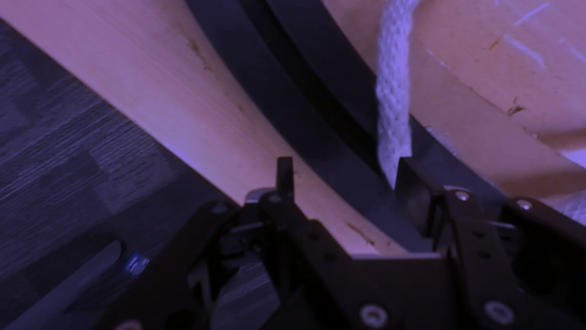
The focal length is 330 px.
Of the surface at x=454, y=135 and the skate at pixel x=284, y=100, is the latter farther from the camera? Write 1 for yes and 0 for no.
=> 0
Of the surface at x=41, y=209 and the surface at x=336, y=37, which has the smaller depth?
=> The surface at x=336, y=37
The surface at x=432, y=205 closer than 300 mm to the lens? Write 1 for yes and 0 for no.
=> 1
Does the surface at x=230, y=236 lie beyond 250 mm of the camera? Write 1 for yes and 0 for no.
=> 0
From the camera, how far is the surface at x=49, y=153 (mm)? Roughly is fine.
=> 1071 mm
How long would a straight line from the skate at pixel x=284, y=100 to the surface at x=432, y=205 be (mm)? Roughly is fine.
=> 102 mm
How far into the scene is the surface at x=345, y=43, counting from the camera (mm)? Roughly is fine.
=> 187 mm
